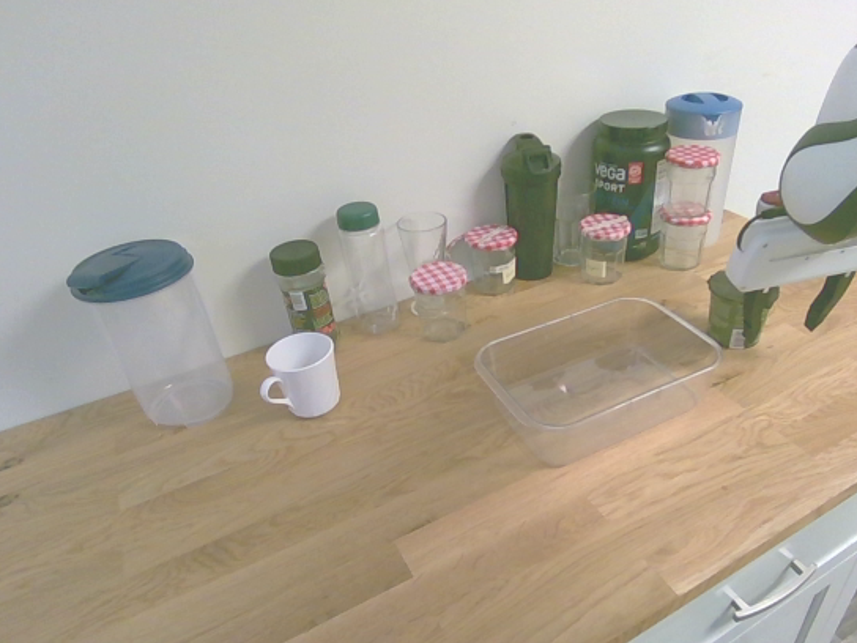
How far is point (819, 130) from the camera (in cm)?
50.5
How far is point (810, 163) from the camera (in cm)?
50.4
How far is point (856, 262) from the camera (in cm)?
70.3
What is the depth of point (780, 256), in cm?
67.4
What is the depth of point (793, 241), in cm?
65.9
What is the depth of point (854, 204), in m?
0.48
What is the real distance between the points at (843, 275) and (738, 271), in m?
0.15
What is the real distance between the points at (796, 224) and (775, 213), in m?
0.12
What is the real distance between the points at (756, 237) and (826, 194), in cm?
15.9
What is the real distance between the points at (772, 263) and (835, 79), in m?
0.19
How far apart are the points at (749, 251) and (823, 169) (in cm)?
17.3
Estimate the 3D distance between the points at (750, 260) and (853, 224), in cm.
17.1
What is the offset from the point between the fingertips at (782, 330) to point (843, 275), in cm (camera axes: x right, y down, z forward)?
4.2, -6.1, -6.3
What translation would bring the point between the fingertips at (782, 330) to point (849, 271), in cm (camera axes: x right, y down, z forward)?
4.8, -6.5, -6.5
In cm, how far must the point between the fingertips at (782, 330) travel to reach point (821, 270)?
10.8
